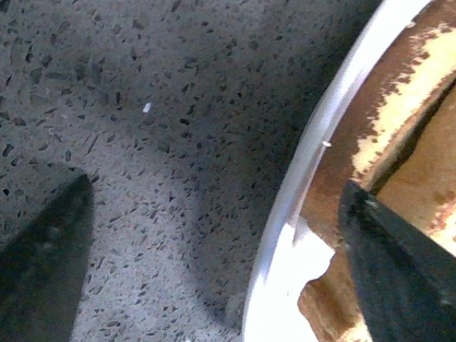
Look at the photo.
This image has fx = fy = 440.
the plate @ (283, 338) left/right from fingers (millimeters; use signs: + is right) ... 24
